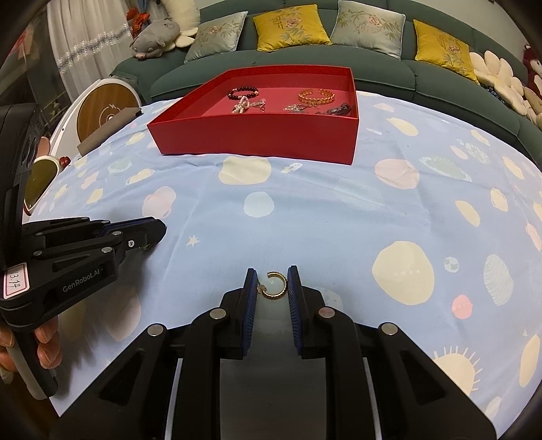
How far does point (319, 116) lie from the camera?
0.497 feet

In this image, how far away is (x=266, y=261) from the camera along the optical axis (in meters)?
0.135

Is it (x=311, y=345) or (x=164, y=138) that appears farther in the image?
(x=164, y=138)

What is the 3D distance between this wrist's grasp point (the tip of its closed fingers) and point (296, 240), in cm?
3.0

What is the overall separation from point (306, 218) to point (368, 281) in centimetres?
6.4

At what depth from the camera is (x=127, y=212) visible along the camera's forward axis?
0.185 meters

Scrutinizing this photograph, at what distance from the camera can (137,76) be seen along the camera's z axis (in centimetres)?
86.4

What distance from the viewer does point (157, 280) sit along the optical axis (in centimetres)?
13.4

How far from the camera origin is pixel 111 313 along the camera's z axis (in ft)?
0.385

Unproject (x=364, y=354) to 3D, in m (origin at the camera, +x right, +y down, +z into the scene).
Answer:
(0.035, 0.051, 0.061)

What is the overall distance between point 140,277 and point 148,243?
2.8 cm

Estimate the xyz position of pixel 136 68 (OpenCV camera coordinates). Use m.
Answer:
(-0.839, -0.942, 0.836)

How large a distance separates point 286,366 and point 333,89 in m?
0.402

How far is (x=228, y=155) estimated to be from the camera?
21.1 cm

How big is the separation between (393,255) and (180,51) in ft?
5.485

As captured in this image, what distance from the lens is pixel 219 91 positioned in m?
0.327

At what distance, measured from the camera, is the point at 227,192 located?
179 mm

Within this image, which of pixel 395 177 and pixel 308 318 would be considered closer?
pixel 308 318

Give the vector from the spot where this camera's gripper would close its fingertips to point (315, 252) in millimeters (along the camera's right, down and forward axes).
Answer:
(28, -15, 4)

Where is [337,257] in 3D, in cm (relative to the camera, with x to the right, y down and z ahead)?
(4.3, 2.4, 12.9)

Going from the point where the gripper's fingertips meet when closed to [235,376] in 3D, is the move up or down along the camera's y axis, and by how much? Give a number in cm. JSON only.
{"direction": "down", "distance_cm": 5.1}

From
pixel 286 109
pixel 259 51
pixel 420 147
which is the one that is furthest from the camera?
pixel 259 51

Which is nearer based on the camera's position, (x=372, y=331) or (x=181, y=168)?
(x=372, y=331)

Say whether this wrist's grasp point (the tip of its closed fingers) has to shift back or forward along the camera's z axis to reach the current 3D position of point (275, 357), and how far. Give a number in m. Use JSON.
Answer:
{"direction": "back", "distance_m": 0.033}

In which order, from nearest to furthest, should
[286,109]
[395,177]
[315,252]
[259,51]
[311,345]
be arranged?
[311,345] < [315,252] < [395,177] < [286,109] < [259,51]

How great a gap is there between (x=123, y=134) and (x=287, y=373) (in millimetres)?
514

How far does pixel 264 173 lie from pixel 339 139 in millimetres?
75
